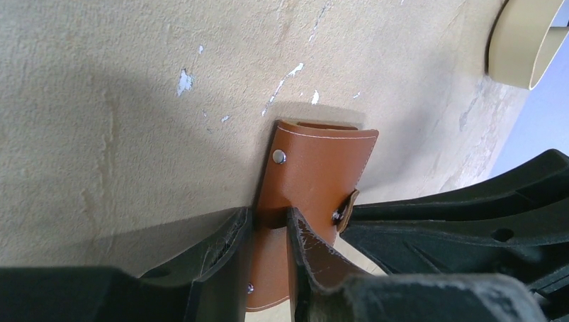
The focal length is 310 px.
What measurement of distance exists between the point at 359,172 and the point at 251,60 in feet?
0.34

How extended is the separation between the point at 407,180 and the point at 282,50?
0.716 feet

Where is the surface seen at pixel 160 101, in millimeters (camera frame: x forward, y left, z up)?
(101, 41, 20)

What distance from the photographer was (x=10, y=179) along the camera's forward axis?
82mm

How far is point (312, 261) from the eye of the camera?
3.18 inches

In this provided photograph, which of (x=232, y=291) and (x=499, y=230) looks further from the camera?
(x=499, y=230)

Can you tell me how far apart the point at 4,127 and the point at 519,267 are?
20.8 cm

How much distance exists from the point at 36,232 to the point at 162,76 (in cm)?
6.1

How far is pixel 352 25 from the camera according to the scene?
15.2 centimetres

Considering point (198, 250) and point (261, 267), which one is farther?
point (261, 267)

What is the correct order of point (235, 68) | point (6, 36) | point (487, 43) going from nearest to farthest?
point (6, 36) → point (235, 68) → point (487, 43)

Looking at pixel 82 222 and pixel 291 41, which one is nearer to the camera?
pixel 82 222

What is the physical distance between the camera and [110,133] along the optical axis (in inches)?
3.71

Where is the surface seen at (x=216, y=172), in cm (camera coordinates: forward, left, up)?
(13.0, 2.9, -0.5)

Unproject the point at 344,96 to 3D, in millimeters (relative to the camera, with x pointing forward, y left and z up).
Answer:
(171, -33, 36)

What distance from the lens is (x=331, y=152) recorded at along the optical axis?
15.8 centimetres

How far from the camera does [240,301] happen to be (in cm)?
10.6

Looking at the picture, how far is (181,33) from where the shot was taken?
0.10 metres

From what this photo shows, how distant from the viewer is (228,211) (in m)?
0.14

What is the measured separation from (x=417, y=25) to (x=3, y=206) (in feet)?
0.73

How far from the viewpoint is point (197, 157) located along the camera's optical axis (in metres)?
0.12

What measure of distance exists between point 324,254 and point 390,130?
16.6cm

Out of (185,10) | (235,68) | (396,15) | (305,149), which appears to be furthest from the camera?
(396,15)
